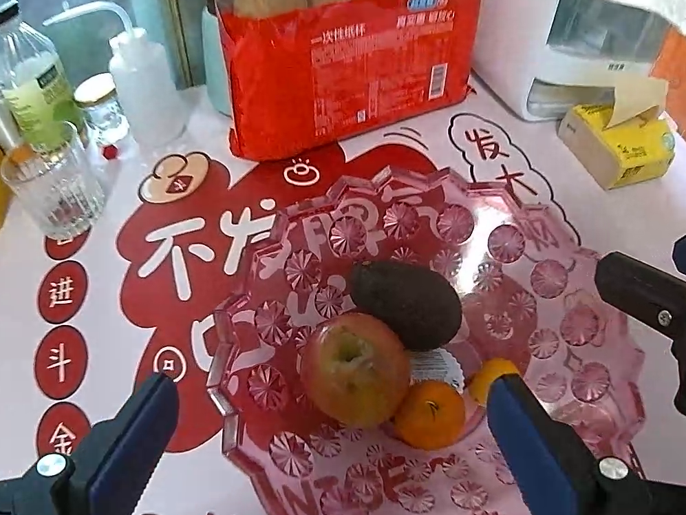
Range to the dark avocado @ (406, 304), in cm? Roughly 26.2 cm.
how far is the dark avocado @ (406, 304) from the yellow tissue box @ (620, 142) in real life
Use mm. That's roughly 335 mm.
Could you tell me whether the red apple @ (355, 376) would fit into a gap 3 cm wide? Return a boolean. false
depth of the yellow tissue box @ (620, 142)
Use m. It's 0.372 m away.
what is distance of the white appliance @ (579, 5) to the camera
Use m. It's 0.316 m away.
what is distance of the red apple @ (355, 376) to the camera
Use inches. Estimated at 8.7 in.
